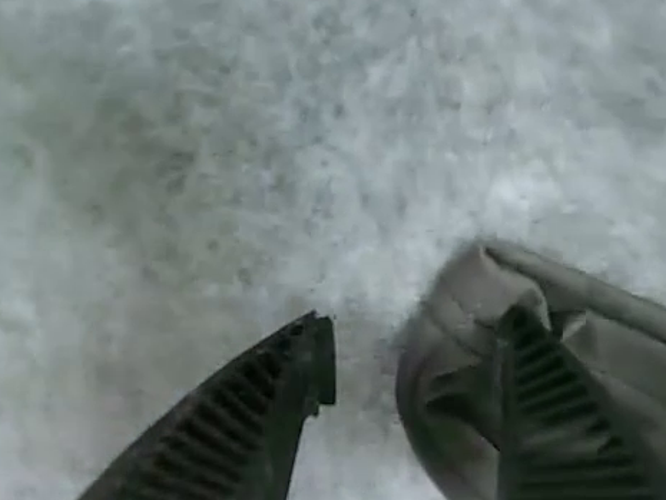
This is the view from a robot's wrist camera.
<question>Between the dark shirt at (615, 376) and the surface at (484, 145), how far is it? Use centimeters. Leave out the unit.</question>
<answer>5.3</answer>
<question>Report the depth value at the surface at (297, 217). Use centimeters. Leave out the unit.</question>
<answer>11.5</answer>
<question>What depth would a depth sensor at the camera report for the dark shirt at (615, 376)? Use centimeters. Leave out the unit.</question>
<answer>12.0</answer>
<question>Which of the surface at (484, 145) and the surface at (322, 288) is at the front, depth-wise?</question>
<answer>surface at (484, 145)</answer>
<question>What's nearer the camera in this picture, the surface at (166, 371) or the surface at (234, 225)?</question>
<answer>surface at (234, 225)</answer>
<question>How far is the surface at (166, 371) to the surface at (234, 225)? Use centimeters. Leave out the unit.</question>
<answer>4.7</answer>
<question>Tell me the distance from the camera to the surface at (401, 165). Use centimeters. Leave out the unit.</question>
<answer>10.6</answer>
